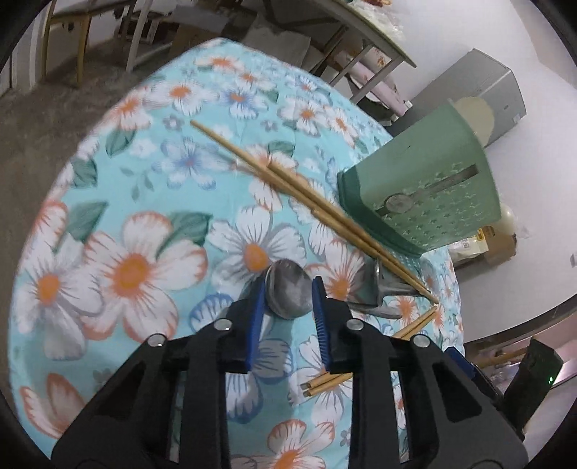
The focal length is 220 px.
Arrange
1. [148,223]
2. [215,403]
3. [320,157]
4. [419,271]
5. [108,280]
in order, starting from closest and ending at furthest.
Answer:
[215,403], [108,280], [148,223], [320,157], [419,271]

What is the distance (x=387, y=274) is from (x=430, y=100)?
223.1 centimetres

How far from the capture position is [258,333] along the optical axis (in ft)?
0.27

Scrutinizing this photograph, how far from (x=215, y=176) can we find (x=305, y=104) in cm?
17.5

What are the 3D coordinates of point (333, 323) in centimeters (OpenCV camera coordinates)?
(1.7, 3.6, 7.9)

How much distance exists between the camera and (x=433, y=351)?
0.183 ft

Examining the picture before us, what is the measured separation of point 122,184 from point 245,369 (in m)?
0.12

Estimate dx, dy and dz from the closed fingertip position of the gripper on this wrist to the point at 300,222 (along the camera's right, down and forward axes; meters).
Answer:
(0.008, -0.040, 0.025)

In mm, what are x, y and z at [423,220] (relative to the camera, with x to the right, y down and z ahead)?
(133, -9, 192)

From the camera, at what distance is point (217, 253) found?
4.29 inches

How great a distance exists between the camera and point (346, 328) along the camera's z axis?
7.4 centimetres

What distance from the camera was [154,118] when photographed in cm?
13.1

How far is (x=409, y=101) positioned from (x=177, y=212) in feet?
7.99

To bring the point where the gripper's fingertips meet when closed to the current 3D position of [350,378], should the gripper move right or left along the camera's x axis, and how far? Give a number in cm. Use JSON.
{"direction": "right", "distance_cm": 4.2}

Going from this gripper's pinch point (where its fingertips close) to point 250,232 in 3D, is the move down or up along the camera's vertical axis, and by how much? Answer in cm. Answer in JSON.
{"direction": "up", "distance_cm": 3.3}

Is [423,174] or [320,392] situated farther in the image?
[423,174]

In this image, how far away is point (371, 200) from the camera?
19.1cm

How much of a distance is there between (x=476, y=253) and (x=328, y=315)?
5.461 ft

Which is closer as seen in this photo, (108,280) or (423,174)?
(108,280)

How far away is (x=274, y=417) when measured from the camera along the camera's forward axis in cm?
8.9

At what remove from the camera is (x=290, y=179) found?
0.523ft

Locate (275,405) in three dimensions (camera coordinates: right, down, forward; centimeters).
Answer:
(-0.8, 9.6, 9.3)

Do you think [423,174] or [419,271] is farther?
[419,271]

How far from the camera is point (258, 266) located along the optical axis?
12.3 cm

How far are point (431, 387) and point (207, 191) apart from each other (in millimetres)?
142

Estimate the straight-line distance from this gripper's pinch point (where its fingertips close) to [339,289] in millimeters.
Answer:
45

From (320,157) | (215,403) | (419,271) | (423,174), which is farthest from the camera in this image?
(419,271)
